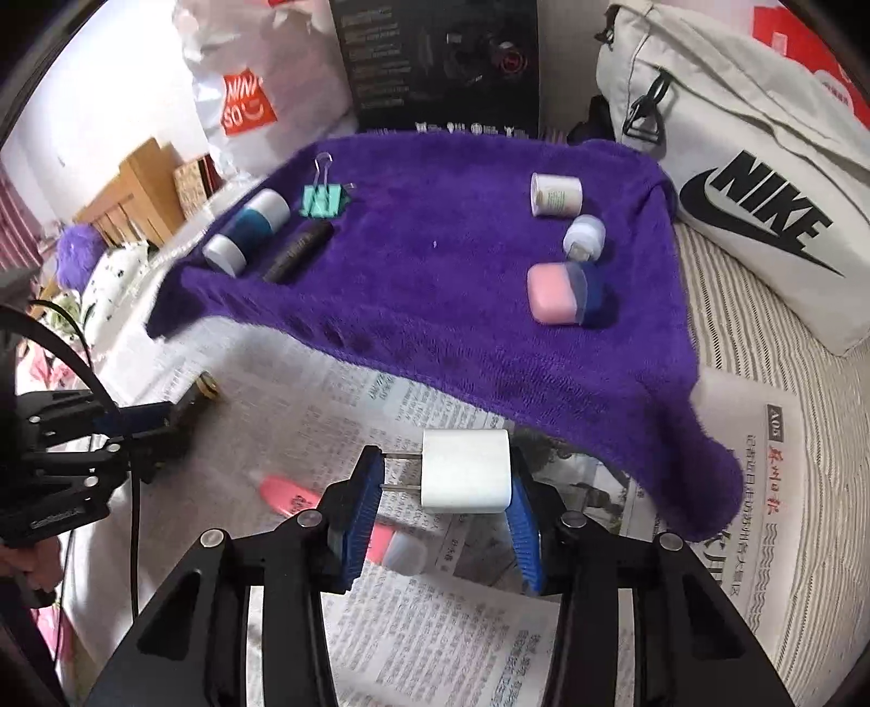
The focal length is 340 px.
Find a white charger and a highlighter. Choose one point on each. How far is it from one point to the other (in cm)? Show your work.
White charger: at (466, 465), depth ~ 9.7 cm
Highlighter: at (397, 551), depth ~ 10.9 cm
Offset in the image plane ~ 4.5 cm
Depth offset = 10.9 - 9.7 = 1.2 cm
Straight-line distance = sqrt(offset in the image plane**2 + depth offset**2) = sqrt(4.5**2 + 1.2**2) = 4.7 cm
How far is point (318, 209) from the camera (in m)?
0.235
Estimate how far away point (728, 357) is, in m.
0.140
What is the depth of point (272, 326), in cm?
17.6
